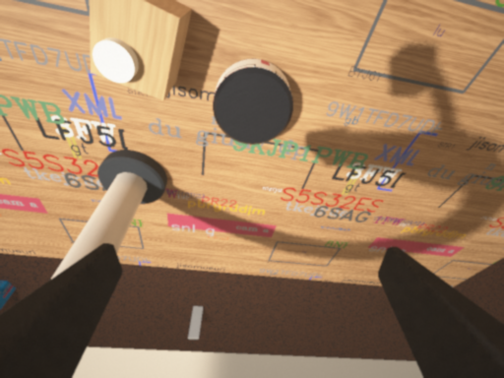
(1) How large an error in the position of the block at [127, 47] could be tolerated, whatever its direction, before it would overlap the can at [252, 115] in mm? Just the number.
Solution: 42
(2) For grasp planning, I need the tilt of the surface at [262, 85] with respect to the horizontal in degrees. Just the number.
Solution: 0
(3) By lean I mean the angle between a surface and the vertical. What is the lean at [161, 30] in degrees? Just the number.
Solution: 90
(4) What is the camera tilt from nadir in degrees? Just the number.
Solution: 43
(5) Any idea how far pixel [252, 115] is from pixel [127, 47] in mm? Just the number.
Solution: 123
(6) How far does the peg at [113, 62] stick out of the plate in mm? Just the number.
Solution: 10
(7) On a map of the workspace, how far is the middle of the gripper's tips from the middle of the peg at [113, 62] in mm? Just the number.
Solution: 112
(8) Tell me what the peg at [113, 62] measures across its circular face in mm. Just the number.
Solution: 31
